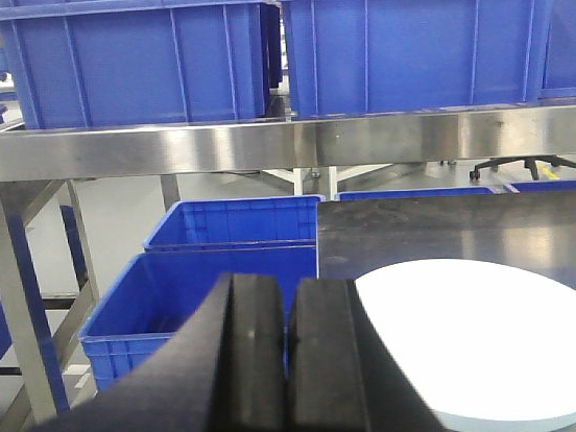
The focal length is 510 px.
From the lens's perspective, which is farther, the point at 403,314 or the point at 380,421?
the point at 403,314

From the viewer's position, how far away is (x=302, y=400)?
0.248 ft

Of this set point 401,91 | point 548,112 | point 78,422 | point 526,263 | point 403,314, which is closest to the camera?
point 78,422

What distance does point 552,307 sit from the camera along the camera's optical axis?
0.387 metres

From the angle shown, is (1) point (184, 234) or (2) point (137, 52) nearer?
(2) point (137, 52)

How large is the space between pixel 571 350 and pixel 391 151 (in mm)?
333

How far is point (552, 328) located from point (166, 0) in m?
0.532

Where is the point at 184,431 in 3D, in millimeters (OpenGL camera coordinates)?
(-12, -25, -61)

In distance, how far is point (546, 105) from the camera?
62.2 cm

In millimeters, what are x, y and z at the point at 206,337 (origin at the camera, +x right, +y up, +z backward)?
(-14, -21, -87)

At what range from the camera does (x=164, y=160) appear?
64.3cm

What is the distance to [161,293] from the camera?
1199 millimetres

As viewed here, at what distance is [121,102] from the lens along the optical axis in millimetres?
670

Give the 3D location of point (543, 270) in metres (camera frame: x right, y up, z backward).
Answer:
(0.223, -0.048, -0.460)

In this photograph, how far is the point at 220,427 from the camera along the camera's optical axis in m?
0.074

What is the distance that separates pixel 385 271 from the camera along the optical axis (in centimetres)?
42.9

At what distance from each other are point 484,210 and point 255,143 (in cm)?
28.1

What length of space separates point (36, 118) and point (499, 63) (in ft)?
1.985

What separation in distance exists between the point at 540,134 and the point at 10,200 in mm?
692

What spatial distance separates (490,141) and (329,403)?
23.76 inches

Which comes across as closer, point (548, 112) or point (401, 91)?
point (548, 112)

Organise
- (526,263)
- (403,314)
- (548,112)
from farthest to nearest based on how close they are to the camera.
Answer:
(548,112) → (526,263) → (403,314)

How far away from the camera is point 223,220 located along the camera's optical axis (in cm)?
148.8
